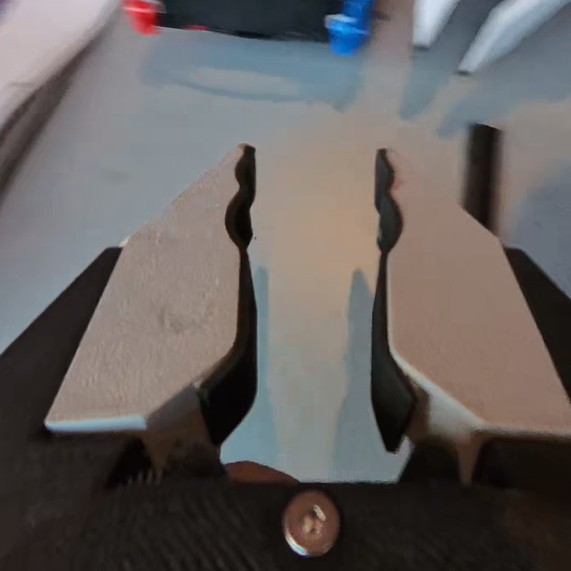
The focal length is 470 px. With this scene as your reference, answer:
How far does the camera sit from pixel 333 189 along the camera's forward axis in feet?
0.76

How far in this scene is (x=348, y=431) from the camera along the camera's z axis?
0.702 ft

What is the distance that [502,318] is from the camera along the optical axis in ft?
0.26

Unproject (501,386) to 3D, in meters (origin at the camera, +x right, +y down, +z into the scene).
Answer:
(0.032, 0.013, 0.070)

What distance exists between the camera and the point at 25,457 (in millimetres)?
67

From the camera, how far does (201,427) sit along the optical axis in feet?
0.25

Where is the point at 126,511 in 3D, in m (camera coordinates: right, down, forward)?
(-0.017, 0.023, 0.058)

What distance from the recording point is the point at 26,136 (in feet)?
0.82

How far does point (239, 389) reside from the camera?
0.08 metres

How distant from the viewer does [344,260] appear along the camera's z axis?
0.738 ft

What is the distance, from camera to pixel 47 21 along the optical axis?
0.26 metres
